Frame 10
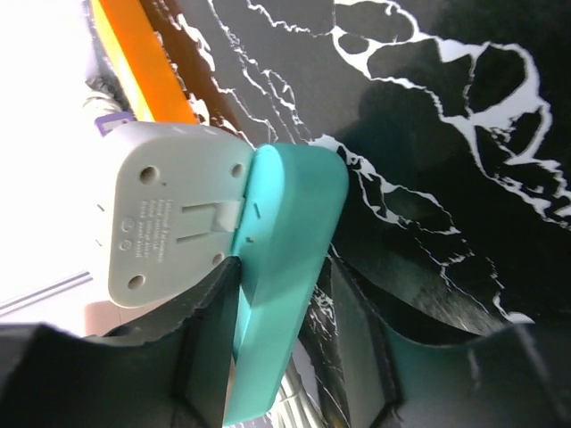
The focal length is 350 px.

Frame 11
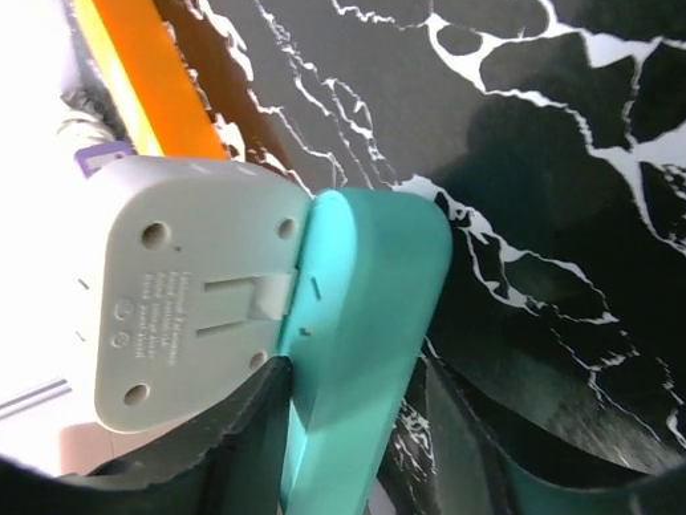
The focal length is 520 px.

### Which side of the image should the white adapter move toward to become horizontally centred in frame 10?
right

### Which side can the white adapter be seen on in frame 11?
left

